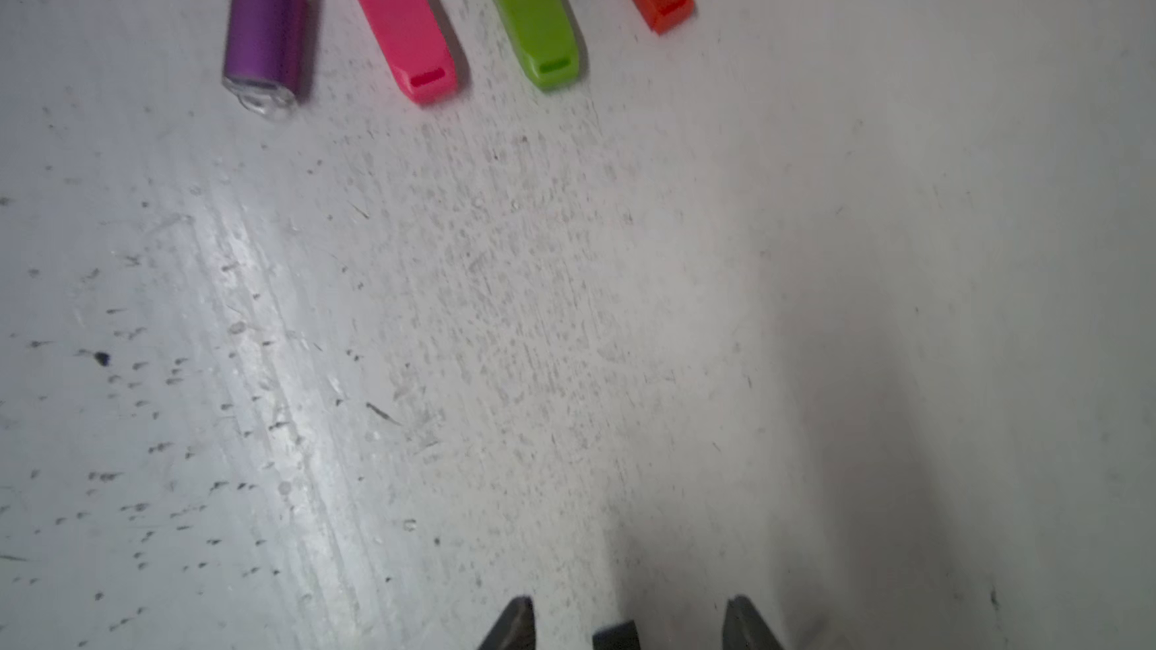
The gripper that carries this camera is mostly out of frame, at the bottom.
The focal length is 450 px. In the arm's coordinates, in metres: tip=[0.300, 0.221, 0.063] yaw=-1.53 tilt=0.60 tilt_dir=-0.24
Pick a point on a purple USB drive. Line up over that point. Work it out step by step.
Purple USB drive: pixel (253, 32)
Going straight down, the gripper lands at: (603, 555)
Error right in the image ≈ -0.102 m
Error up in the image ≈ 0.138 m
Image right, in the arm's axes = (cos(yaw), sin(yaw)) = (cos(-1.53), sin(-1.53)) = (0.041, -0.999)
Image up, in the arm's axes = (-sin(yaw), cos(yaw)) = (0.999, 0.041)
Move = error right × image right + error up × image up = -0.102 × (0.041, -0.999) + 0.138 × (0.999, 0.041) = (0.134, 0.108) m
New position = tip + move = (0.300, 0.221) + (0.134, 0.108) = (0.434, 0.329) m
Distance to move = √(0.134² + 0.108²) = 0.172 m
Already lined up (within 0.02 m)? 0.172 ≥ 0.02, so no
